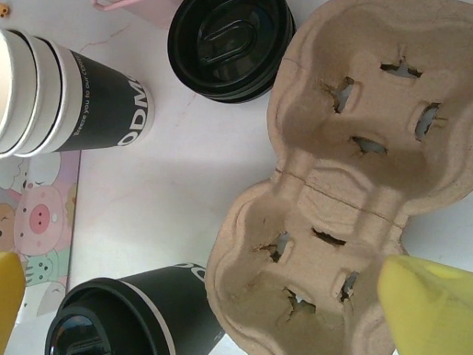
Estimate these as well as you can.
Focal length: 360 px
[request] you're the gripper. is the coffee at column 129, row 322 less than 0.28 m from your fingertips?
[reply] Yes.
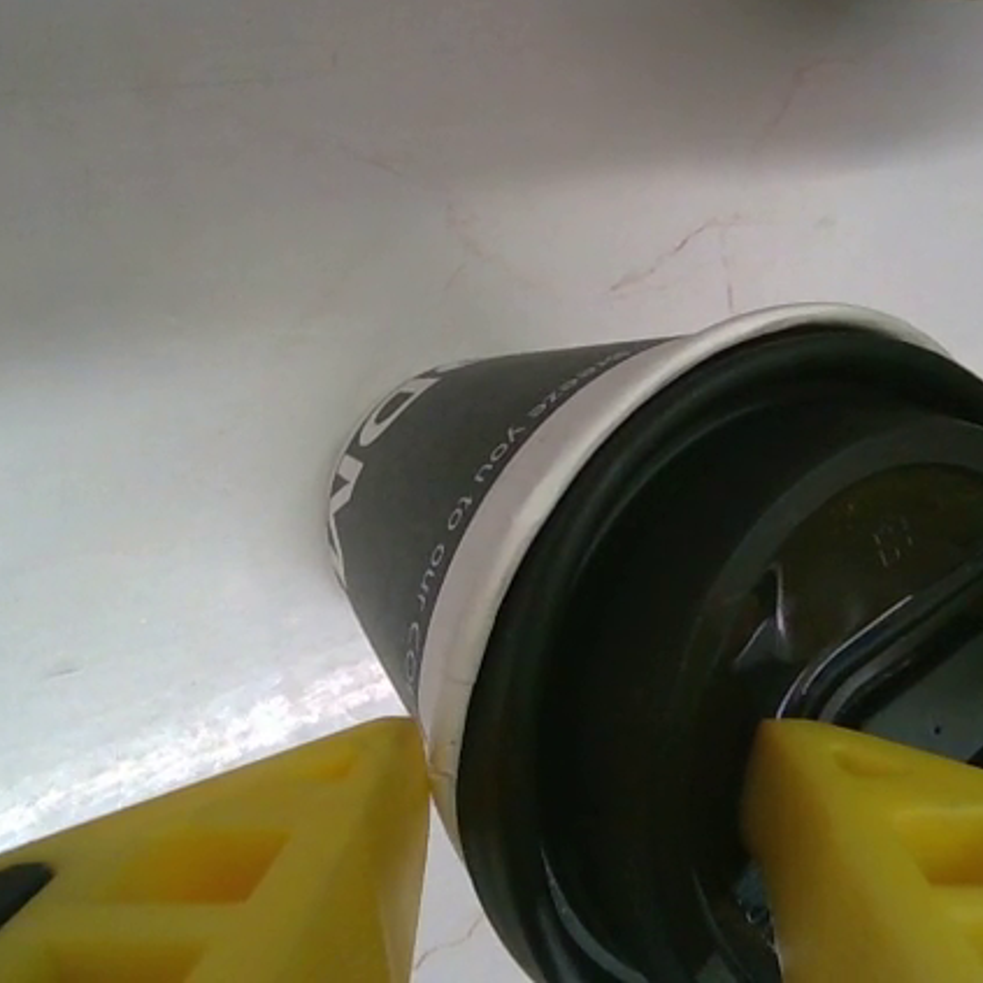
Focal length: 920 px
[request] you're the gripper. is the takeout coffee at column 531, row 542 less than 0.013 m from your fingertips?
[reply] No.
